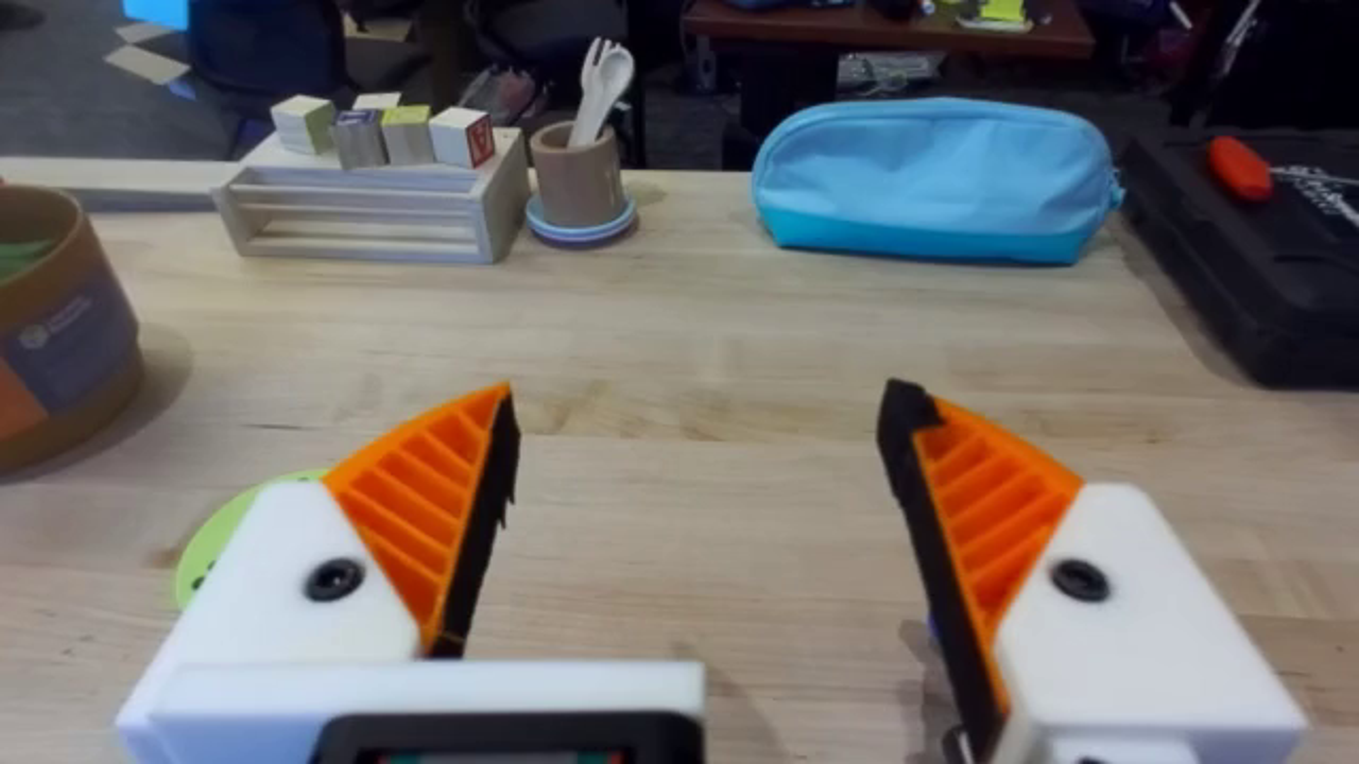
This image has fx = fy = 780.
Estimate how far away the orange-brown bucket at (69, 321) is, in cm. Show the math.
Real span ~ 12.7 cm
Edge pixels: (71, 198), (71, 444)
Span in pixels = 444 - 198 = 246 px
Depth = focal length * real span / span in pixels = 780 * 12.7 / 246 = 40.3 cm
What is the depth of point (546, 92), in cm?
286.7
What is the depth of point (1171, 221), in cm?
50.7
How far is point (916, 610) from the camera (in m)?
0.324
